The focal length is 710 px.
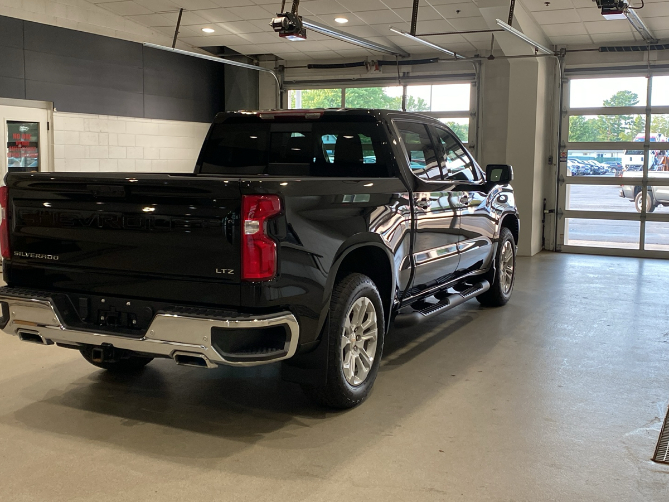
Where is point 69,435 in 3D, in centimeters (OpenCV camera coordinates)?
(-121, 84, 325)

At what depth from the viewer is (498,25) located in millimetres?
8775

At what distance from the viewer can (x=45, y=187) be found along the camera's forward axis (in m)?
3.31

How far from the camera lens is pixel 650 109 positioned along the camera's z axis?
10.3 m

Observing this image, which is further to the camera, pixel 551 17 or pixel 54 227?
pixel 551 17

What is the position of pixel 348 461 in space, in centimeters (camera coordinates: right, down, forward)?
(6, 89, 300)

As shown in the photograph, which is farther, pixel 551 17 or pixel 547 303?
pixel 551 17

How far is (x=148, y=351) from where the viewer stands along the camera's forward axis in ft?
9.88

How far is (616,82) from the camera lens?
10.6 m

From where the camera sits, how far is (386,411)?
11.9 ft

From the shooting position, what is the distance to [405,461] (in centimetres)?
299

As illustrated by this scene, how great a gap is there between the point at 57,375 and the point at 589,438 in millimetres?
2945

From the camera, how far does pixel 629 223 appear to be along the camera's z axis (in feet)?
35.1

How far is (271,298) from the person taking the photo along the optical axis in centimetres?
296

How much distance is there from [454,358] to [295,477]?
2.07m

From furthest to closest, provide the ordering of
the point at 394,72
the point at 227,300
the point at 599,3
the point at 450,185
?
the point at 394,72
the point at 599,3
the point at 450,185
the point at 227,300

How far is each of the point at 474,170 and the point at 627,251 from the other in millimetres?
6036

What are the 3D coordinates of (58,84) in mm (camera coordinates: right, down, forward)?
(-3657, -2203, 9397)

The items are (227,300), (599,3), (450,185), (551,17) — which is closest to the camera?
(227,300)

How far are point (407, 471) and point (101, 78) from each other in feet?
28.5

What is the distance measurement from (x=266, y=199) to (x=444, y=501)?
4.47ft

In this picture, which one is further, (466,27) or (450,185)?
(466,27)

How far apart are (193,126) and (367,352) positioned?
895 centimetres
